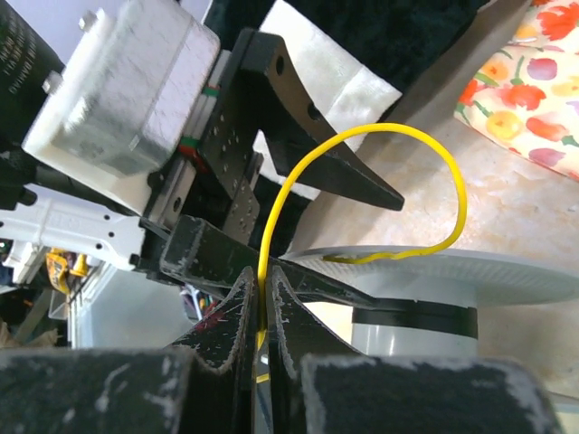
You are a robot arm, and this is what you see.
how far away is the spot at pixel <506, 252> from the camera in this shot
About 34.1 cm.
What's the camera's distance to the spot at pixel <125, 195>?
About 13.3 cm.
Quick check: how far is the spot at pixel <285, 71> from the spot at pixel <277, 92>?
About 1.1 cm.
Does the spot at pixel <211, 122> appear deeper in the image than the spot at pixel <519, 121>?
No.
Estimate the distance between the camera and the spot at pixel <285, 71>.
About 16.6 cm.
Camera-wise, the spot at pixel <277, 92> or the spot at pixel <378, 57>, which is closer?
The spot at pixel <277, 92>.
